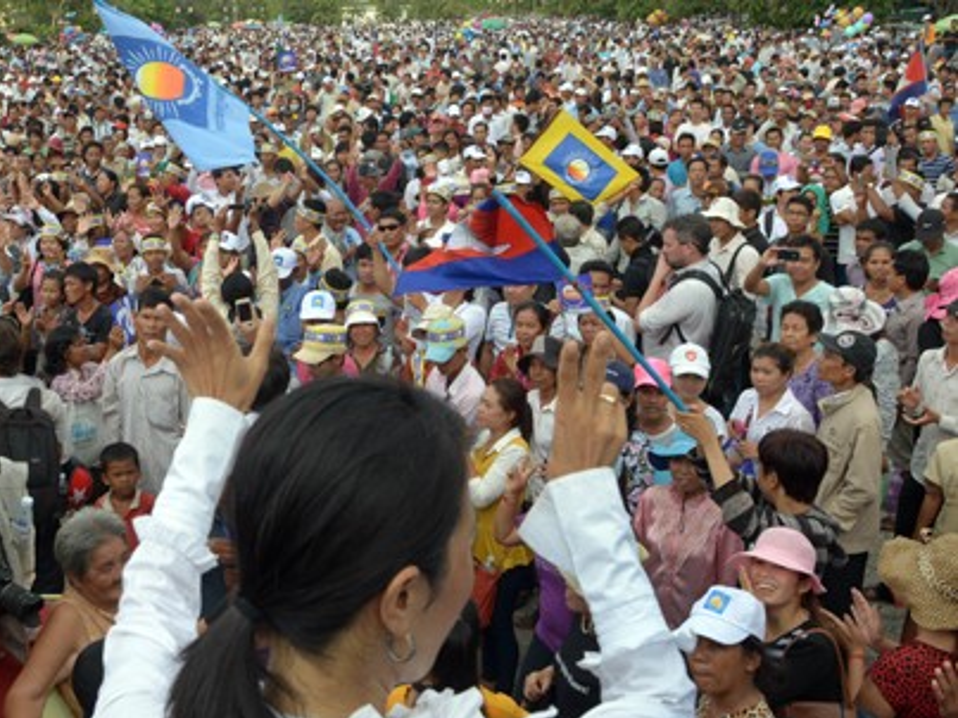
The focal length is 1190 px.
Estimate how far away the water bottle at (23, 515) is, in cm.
429.1
